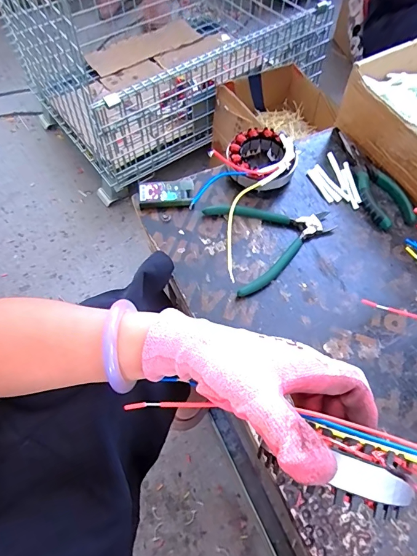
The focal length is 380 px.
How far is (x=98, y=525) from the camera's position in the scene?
35.0 centimetres

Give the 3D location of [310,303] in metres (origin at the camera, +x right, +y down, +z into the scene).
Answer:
(0.110, 0.027, 0.408)

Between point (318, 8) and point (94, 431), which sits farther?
point (318, 8)

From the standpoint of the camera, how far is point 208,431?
0.856 meters

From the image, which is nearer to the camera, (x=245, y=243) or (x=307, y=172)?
(x=245, y=243)

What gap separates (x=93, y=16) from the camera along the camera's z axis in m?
1.304

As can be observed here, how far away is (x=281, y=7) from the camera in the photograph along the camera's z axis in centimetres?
123.6

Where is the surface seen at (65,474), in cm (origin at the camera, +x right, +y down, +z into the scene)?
(-12.7, 17.4, 33.6)

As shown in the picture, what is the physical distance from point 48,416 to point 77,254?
0.838 metres

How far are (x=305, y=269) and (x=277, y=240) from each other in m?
0.048

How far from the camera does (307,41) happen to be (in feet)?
3.624

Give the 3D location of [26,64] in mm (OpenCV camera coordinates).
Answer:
(-594, -699, 1239)

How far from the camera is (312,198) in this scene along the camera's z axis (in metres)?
0.475

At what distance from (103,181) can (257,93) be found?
1.702ft

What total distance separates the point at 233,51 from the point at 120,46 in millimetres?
646

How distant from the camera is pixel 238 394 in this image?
218mm

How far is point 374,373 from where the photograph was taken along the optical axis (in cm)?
37.2

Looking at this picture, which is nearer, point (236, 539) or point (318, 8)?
point (236, 539)

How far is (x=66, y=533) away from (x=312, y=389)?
26.0 cm

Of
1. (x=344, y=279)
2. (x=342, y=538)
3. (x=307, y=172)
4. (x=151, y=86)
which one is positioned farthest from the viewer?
(x=151, y=86)

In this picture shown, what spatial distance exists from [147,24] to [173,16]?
0.103 meters

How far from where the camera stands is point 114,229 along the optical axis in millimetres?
1125

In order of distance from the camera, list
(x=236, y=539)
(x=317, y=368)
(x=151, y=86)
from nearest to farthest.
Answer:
(x=317, y=368) → (x=236, y=539) → (x=151, y=86)
